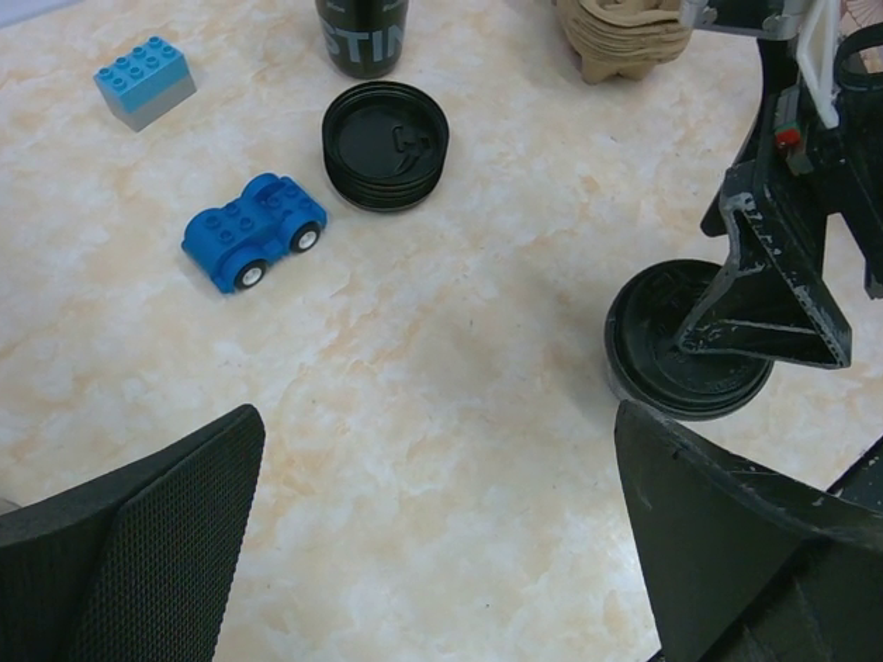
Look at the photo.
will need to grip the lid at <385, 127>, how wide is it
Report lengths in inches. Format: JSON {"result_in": 3.5}
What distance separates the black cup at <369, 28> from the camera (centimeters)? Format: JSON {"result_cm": 47.9}
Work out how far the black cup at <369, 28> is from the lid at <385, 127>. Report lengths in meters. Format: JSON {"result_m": 0.090}
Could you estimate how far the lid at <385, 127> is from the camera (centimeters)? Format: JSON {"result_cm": 45.8}
